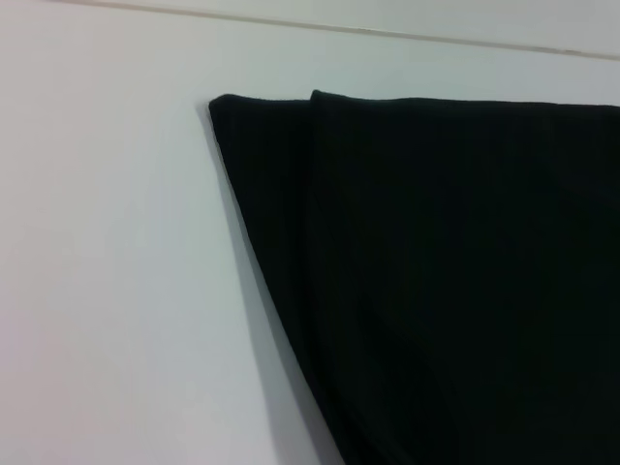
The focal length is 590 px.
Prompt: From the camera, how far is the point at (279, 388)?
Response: 21.0 centimeters

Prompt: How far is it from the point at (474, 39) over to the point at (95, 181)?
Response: 26.3 centimeters

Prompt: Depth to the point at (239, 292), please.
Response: 22.5 centimeters

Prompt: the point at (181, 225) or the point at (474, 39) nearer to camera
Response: the point at (181, 225)

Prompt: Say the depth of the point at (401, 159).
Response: 28.3 centimeters

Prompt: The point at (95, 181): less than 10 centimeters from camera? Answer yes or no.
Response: no

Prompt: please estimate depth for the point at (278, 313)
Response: 22.4 centimeters

